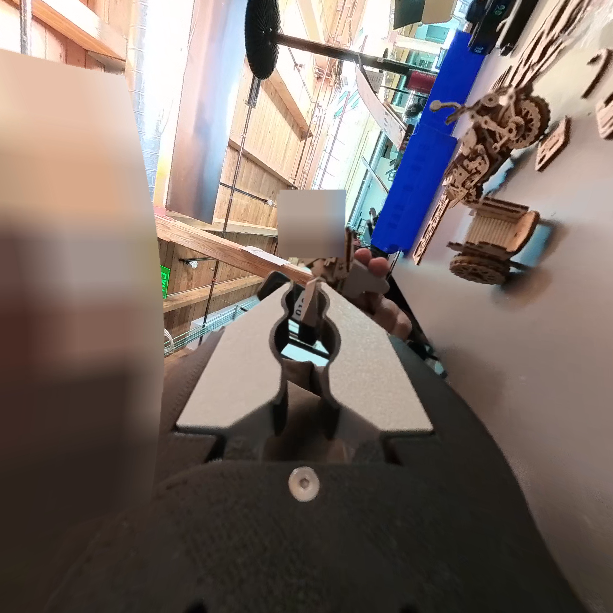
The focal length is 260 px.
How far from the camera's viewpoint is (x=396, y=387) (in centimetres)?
7.4

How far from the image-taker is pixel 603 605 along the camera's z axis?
0.07 metres

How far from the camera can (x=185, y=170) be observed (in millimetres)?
2480

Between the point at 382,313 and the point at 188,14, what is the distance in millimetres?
3038

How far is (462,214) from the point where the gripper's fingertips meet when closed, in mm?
282

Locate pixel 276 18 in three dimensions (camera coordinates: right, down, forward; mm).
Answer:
(-181, -1728, 1546)

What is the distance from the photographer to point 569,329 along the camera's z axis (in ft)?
0.36

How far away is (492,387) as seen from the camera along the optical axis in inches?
5.59

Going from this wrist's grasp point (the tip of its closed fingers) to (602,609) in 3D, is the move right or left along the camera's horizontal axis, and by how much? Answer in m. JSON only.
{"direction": "right", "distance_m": 0.076}

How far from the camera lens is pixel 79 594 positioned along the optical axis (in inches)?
1.49

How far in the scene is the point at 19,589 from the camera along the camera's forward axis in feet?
0.41

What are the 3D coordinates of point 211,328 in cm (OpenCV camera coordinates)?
(-179.0, 41.7, 483.1)

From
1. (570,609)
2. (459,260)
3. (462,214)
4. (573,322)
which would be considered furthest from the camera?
(462,214)

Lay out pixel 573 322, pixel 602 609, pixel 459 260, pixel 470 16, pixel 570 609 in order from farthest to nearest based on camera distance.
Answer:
pixel 470 16 > pixel 459 260 > pixel 573 322 > pixel 602 609 > pixel 570 609

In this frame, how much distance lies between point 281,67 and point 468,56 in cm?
487.3

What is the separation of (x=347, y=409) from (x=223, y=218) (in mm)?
4679

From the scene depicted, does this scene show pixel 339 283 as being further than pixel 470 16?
No

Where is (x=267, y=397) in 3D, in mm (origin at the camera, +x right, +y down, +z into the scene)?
(-11, 25, 71)

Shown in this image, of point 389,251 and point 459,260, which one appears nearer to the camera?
point 459,260

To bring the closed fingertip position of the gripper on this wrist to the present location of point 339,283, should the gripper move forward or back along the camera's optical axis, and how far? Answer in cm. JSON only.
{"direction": "forward", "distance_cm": 3.0}

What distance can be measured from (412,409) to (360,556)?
0.04 metres

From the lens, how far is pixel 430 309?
303 mm

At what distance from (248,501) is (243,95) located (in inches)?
185.88

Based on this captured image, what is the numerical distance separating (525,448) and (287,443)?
0.20 m

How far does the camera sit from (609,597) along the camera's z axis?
0.216ft

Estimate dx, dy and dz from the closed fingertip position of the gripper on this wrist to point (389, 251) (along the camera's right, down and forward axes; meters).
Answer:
(0.221, -0.133, 0.530)
